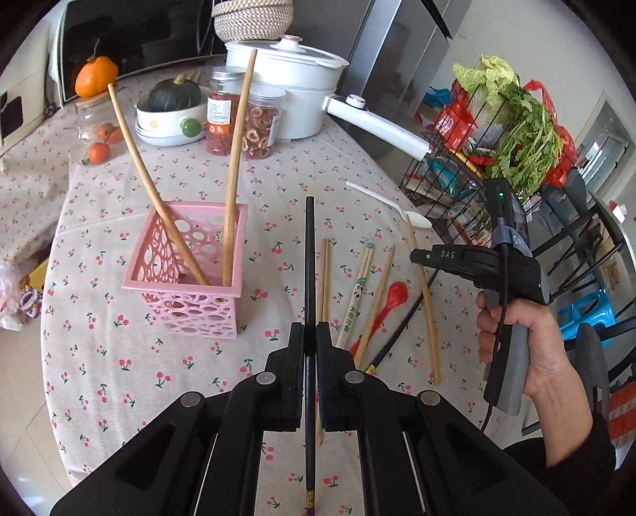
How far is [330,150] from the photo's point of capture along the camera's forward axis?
0.456 meters

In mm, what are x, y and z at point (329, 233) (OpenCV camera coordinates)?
(25, -47, 325)

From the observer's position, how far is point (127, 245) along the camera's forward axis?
230 millimetres

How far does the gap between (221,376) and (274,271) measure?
12.7 cm

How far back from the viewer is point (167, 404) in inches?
6.39

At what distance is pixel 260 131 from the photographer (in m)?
0.337

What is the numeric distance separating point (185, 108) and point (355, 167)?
0.339m

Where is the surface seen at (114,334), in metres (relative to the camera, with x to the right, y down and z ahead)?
(-0.195, 0.066, 0.178)

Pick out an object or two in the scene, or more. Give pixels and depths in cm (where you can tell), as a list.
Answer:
- black chopstick (309, 254): 15.1 cm
- worktop (119, 357): 16.8 cm
- pink perforated basket (190, 278)
- white pot (290, 87): 31.8 cm
- red spoon (389, 301): 28.2 cm

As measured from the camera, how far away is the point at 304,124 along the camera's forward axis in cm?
39.8

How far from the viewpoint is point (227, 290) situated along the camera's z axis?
0.134m

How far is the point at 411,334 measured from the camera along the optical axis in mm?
265

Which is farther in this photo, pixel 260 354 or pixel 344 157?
pixel 344 157

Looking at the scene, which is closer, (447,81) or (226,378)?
(226,378)

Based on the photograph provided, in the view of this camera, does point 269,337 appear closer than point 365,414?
No

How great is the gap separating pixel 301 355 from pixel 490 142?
0.524 m

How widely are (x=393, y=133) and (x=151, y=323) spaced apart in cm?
45.8

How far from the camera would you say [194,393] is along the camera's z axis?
6.6 cm
